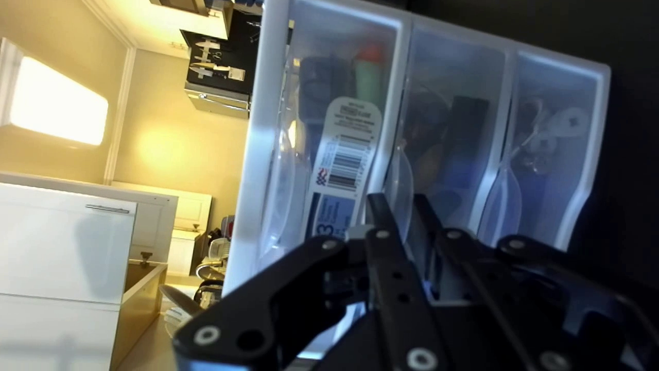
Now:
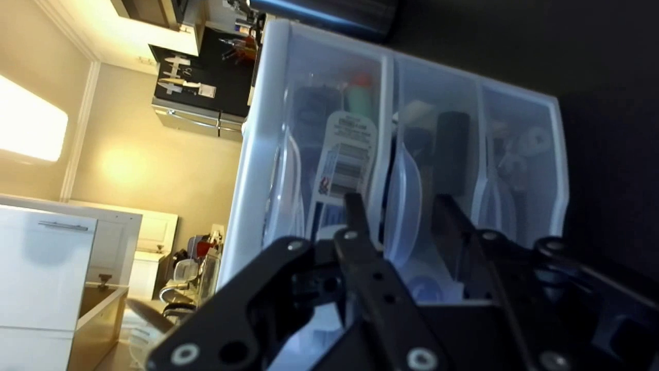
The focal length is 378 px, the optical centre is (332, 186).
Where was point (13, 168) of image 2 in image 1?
[61, 152]
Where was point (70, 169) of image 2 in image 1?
[112, 153]
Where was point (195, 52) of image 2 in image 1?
[225, 36]
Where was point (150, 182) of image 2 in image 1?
[185, 164]
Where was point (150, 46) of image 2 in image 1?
[182, 31]
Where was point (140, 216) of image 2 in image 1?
[176, 198]
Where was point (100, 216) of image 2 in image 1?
[140, 198]
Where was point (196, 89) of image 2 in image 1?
[226, 73]
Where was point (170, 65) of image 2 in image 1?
[200, 49]
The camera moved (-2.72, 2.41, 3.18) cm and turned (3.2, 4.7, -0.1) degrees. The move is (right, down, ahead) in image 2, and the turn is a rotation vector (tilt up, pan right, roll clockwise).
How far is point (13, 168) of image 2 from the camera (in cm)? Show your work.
Same point in image 1: (61, 152)
Lens distortion: small
Corrected for the turn = (61, 152) rotated by (-3.2, -4.7, 0.1) degrees = (12, 171)
Parallax in y = 171 - 168 = 3 px, too small to triangulate
Estimated depth ≈ 268.4 cm
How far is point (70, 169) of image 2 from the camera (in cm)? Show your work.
Same point in image 1: (112, 153)
Lens distortion: small
Corrected for the turn = (112, 153) rotated by (-3.2, -4.7, 0.1) degrees = (69, 173)
Parallax in y = 173 - 169 = 4 px, too small to triangulate
Estimated depth ≈ 345.5 cm
